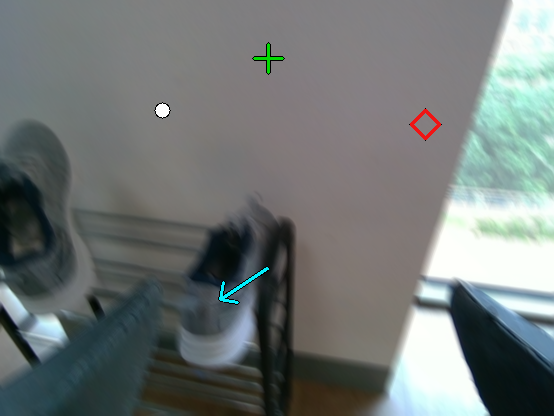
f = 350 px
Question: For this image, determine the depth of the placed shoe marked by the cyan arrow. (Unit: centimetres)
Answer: 38.1 cm

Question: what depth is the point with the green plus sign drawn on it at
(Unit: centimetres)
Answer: 48.3 cm

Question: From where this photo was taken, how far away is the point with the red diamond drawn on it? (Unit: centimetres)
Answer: 49.4 cm

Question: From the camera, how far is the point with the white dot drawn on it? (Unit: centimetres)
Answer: 55.2 cm

